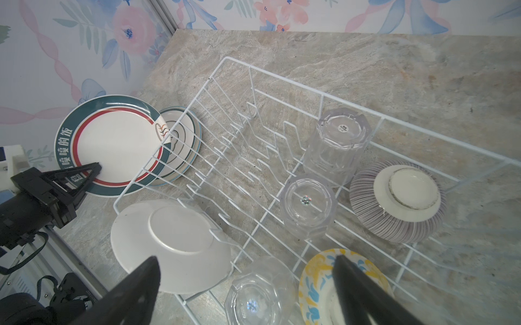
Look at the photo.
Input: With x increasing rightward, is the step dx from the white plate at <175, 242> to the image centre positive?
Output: yes
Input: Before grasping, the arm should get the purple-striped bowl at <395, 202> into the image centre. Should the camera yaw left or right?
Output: right
